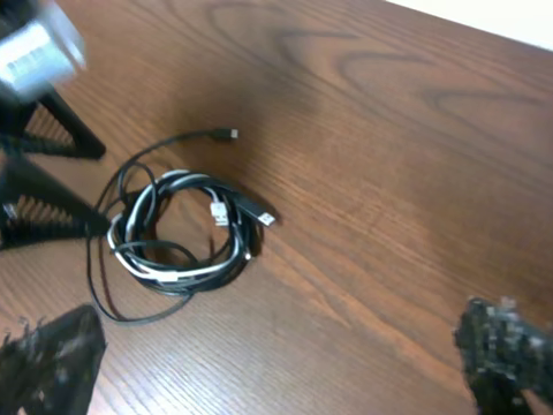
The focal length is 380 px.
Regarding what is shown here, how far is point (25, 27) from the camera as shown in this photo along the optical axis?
0.174 meters

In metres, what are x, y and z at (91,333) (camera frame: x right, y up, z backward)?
(-0.045, -0.031, -0.091)

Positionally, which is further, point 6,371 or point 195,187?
point 195,187

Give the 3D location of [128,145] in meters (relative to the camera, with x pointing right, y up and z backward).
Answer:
(-0.173, 0.072, -0.433)

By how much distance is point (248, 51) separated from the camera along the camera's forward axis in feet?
1.486

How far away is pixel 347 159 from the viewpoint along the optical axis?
0.378m

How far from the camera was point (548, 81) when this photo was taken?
1.216 ft

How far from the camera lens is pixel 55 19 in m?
0.188

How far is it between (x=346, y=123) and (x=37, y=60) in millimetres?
286

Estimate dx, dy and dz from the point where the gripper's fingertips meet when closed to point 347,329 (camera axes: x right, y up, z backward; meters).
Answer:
(0.062, -0.070, -0.226)

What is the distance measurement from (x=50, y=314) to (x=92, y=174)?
0.156m

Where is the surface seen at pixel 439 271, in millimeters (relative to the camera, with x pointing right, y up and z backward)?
(141, -55, -325)

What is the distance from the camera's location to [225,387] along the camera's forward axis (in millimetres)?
321

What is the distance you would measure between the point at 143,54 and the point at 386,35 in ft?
1.001

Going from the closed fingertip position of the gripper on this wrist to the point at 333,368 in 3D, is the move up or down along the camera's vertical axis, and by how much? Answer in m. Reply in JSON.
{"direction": "down", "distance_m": 0.100}

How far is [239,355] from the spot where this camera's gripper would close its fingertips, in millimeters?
254

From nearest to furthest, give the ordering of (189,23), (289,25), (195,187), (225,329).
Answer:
(225,329) < (195,187) < (289,25) < (189,23)

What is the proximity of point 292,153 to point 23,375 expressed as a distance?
0.341 m

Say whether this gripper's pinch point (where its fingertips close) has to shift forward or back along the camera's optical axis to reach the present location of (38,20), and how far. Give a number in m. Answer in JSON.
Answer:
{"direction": "forward", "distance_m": 0.082}

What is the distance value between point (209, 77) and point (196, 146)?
0.095 meters

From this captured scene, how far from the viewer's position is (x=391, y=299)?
12.74 inches

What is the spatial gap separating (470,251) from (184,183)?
0.276 metres

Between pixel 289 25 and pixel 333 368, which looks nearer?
pixel 333 368

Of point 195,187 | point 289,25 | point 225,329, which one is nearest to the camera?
point 225,329

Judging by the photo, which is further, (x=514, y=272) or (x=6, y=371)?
(x=514, y=272)

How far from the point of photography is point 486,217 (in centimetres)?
33.4

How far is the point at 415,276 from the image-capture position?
327mm
